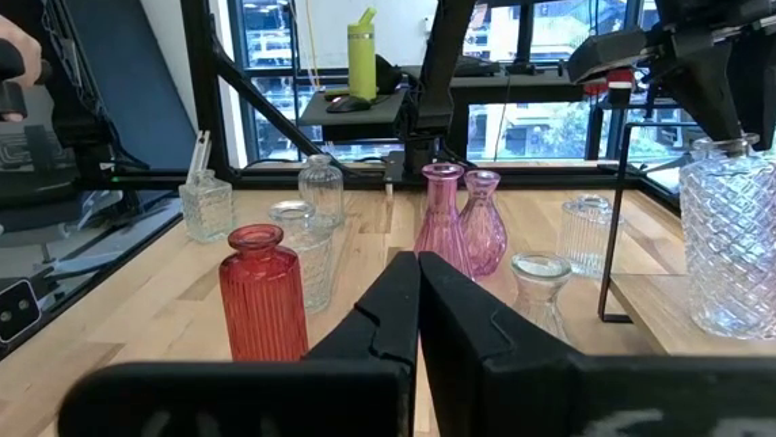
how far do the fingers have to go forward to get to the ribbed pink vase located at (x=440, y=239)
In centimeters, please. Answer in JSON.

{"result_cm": 25}

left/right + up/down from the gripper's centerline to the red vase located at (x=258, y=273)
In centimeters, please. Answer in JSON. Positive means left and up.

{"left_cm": 9, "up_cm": -9}

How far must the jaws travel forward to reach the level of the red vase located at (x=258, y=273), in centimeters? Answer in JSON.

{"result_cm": 14}

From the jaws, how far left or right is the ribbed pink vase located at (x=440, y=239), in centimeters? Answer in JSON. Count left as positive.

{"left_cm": -4}

